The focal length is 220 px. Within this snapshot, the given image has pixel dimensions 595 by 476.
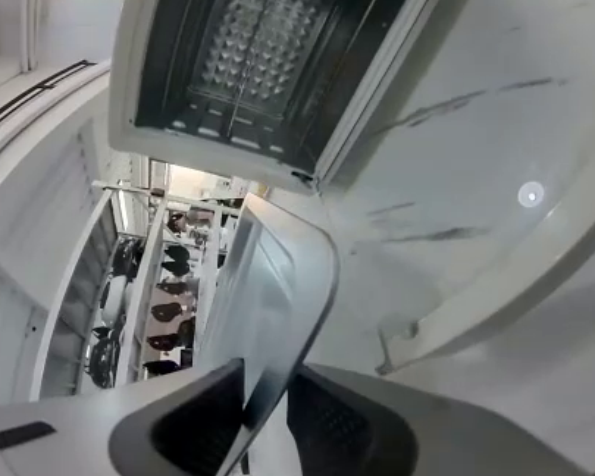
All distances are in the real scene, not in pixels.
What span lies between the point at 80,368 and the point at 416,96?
83.77 inches

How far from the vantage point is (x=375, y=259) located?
20.7 centimetres

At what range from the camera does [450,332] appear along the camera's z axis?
0.089 metres

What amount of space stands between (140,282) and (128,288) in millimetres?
85

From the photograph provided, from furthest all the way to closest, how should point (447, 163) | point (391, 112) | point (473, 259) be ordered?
point (391, 112), point (447, 163), point (473, 259)

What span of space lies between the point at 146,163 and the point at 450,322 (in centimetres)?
609.8

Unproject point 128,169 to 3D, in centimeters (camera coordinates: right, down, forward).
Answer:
(-383.3, -167.4, 419.6)

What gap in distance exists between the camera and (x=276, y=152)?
0.273 m

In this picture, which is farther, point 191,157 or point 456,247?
point 191,157

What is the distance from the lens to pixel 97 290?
1322mm

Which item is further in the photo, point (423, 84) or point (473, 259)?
point (423, 84)

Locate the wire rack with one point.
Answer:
[263,28]

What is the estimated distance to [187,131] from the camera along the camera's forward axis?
0.219 m

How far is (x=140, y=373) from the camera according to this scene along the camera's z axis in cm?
119.0

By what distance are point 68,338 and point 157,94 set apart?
5.272 feet

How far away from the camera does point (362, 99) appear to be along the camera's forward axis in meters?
0.219

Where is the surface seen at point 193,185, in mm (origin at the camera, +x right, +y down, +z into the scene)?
(-2641, -1385, 5274)

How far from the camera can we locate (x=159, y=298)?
1.619 m
